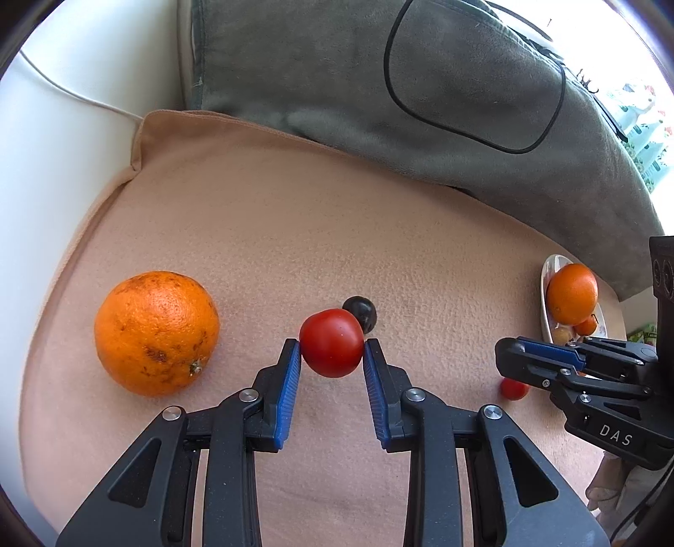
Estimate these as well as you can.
### For reaching the tan cloth at (295, 236), does the red tomato at (332, 337) go up or down in the picture?
Up

### For reaching the grey cushion at (421, 84), does the dark plum go up or down in the picture?
Up

### Given that the big speckled orange at (156, 333) won't move, must the grey cushion at (421, 84) go left or right to reach it?
Left

### Relative to the dark plum, tell me if the small red fruit at (514, 388) is right or left in the image.
Right

### Against the big speckled orange at (156, 333), is the tan cloth at (295, 236) down or up in the picture?
Up

